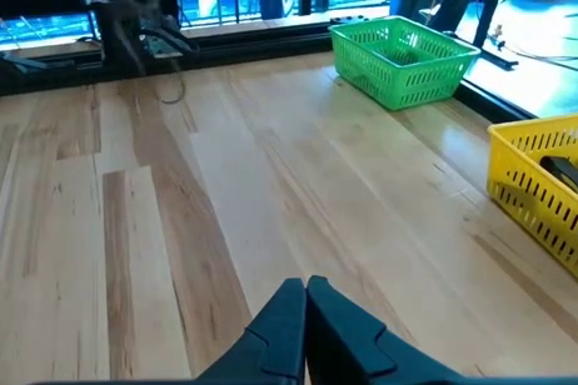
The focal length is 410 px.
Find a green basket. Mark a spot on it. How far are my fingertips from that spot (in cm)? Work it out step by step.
Where the fingertips would meet: pixel (309, 295), depth ≈ 10.9 cm
Green basket: pixel (407, 76), depth ≈ 42.7 cm
Forward = object depth - fingertip depth = 42.7 - 10.9 = 31.8 cm
Right of the fingertips ≈ 13.4 cm
Down from the fingertips ≈ -17.6 cm
Distance = sqrt(forward^2 + right^2 + down^2) = sqrt(31.8^2 + 13.4^2 + (-17.6)^2) = 38.7 cm
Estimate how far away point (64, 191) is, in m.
0.357
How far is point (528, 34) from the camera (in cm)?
315.1
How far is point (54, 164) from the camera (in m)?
0.390
